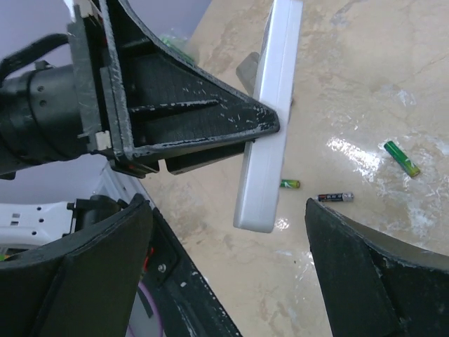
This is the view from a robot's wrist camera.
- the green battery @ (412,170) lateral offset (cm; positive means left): -18
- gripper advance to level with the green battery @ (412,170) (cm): 9
